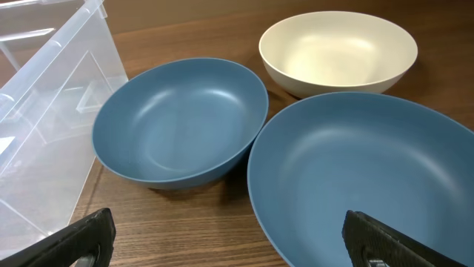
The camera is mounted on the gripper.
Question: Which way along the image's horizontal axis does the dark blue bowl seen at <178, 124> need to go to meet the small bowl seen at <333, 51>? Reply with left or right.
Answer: right

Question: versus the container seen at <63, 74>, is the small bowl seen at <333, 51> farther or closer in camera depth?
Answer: farther

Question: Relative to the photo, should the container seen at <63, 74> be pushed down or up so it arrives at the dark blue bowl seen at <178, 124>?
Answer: down

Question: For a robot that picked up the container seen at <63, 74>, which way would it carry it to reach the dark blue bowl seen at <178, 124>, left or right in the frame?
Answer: right

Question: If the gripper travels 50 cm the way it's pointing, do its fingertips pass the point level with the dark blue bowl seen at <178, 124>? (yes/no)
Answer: Yes.

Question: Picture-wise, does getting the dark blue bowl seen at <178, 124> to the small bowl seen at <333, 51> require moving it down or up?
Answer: up

